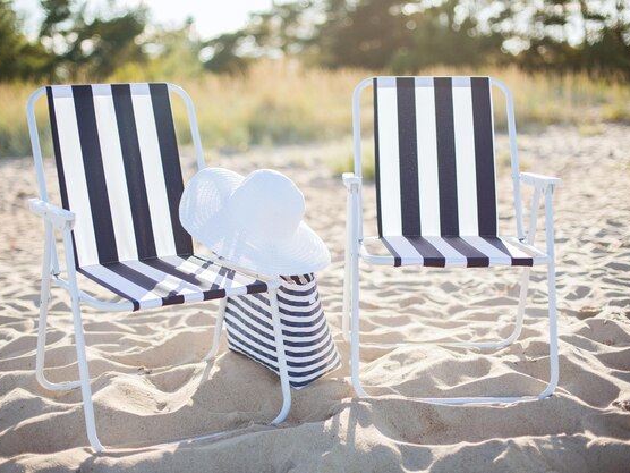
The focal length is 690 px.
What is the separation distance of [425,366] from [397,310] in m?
0.79

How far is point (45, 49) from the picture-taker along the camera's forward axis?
17.8 m

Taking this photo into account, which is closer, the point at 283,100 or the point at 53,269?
the point at 53,269

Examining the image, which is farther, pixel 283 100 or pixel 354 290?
pixel 283 100

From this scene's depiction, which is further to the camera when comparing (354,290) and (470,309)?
(470,309)

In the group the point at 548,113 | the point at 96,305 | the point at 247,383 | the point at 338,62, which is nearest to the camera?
the point at 96,305

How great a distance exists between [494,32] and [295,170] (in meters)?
16.3

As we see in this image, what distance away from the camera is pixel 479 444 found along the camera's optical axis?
2.11 meters

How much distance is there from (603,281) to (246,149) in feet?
18.5

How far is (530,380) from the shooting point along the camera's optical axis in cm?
254

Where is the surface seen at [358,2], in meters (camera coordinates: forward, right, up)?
(24.94, 1.57, 8.39)

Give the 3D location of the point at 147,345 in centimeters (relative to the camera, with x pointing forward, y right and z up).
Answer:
(302, -73, -48)

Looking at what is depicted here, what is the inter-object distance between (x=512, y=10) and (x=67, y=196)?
21.2 m

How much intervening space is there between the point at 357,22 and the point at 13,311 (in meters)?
22.9

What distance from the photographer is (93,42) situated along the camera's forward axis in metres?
19.1

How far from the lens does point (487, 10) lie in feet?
72.9

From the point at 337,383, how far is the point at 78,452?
3.02 feet

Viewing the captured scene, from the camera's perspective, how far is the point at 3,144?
8.15 meters

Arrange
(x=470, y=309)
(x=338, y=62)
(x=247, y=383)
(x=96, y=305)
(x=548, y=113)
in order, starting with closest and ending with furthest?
(x=96, y=305) < (x=247, y=383) < (x=470, y=309) < (x=548, y=113) < (x=338, y=62)

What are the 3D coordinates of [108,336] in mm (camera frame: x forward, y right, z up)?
(3096, -929, -448)

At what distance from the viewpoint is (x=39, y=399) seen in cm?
244

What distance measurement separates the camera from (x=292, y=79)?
38.6 feet

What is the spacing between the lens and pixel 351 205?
254 centimetres
